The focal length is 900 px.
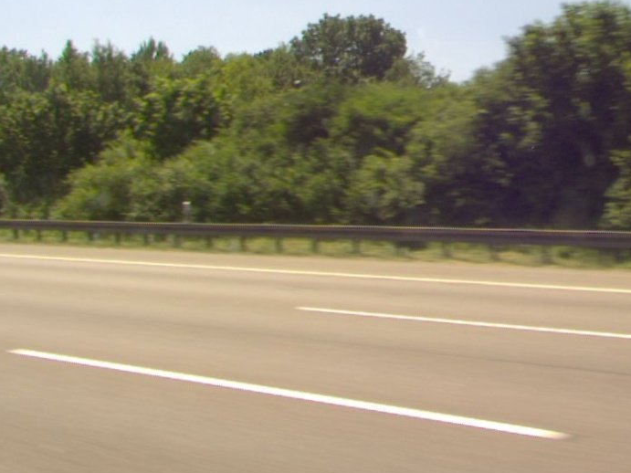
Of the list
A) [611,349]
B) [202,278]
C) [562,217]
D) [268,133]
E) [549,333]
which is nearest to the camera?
[611,349]

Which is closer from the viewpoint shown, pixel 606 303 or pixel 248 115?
pixel 606 303

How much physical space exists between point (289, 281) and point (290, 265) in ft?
12.4

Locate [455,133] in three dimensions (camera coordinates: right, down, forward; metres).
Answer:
(4.27, -3.03, 27.31)

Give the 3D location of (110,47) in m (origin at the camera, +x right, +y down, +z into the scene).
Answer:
(-17.24, -15.79, 82.44)

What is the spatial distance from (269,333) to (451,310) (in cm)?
270

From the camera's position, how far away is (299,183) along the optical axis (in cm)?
3142

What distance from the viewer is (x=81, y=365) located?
8595 millimetres

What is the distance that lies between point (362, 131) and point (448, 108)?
320 centimetres

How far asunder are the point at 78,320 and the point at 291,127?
2238 centimetres

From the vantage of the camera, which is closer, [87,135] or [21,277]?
[21,277]

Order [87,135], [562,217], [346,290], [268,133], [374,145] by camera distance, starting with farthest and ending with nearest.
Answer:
[87,135]
[268,133]
[374,145]
[562,217]
[346,290]

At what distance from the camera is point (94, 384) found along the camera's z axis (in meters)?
7.75

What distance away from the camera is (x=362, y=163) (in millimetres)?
30103

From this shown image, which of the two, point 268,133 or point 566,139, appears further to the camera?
point 268,133

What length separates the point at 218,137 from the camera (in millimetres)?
39326

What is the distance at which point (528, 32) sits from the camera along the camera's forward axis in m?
24.8

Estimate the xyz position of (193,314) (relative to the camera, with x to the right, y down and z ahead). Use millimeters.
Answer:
(-1465, 928, 11935)

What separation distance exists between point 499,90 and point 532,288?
1382cm

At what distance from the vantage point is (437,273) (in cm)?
1705

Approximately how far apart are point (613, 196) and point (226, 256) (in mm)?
9820

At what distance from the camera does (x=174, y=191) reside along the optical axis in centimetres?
3542

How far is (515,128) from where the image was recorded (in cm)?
2799
